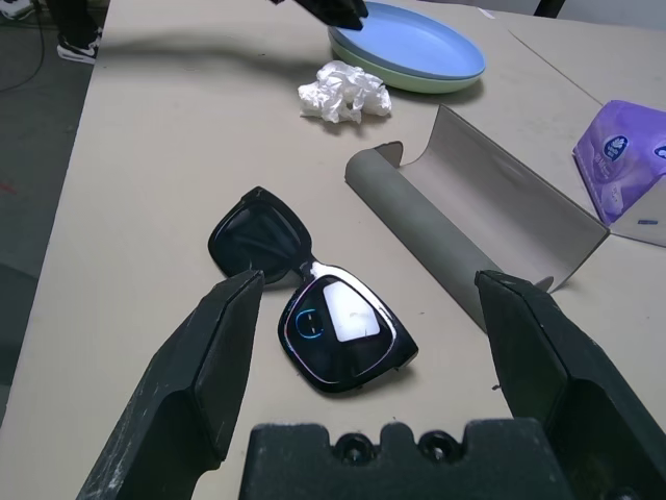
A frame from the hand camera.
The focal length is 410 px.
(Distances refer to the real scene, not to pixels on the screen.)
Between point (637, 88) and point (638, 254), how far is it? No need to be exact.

0.42 meters

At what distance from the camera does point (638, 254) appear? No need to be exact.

0.32 meters

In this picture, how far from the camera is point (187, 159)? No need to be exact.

0.29 meters

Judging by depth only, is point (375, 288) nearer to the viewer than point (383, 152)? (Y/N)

Y

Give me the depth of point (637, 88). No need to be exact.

0.59 meters

